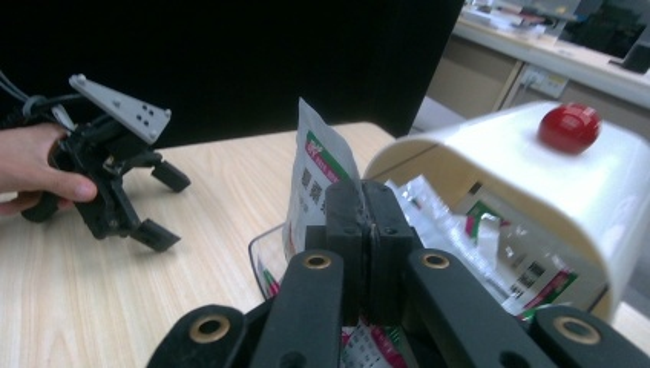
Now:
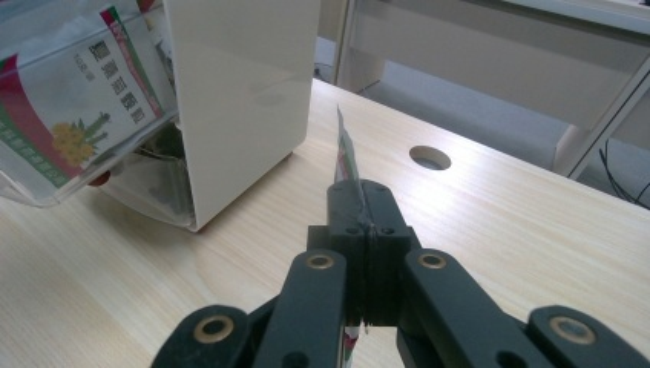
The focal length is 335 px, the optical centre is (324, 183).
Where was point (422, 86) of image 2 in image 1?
hidden
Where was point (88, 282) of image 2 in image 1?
out of view
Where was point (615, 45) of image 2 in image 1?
out of view
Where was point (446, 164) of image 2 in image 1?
out of view
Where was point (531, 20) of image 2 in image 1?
out of view
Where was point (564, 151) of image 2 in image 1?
out of view
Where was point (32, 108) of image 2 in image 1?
out of view
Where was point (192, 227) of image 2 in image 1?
out of view
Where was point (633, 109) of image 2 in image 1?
out of view
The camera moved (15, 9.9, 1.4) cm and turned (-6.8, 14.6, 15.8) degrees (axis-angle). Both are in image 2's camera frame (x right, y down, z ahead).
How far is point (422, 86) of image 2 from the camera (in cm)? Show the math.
In image 1: hidden, so can't triangulate
Estimated depth ≈ 216.1 cm
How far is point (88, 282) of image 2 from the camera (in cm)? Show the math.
In image 1: out of view, so can't triangulate
Estimated depth ≈ 21.8 cm
